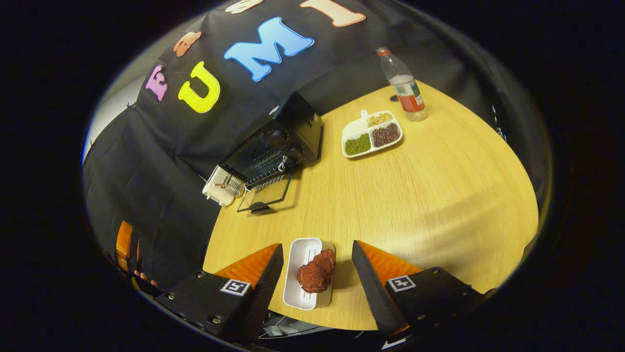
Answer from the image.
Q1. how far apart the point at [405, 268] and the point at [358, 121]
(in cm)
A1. Approximately 41.1cm.

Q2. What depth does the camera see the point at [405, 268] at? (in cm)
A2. Approximately 7.8cm.

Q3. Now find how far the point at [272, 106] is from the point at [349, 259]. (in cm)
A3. Approximately 71.9cm.

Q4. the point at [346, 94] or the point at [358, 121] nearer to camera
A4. The point at [358, 121].

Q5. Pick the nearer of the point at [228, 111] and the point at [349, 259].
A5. The point at [349, 259].

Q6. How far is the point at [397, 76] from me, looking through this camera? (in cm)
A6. Approximately 21.1cm.

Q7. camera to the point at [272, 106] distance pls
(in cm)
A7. Approximately 63.8cm.

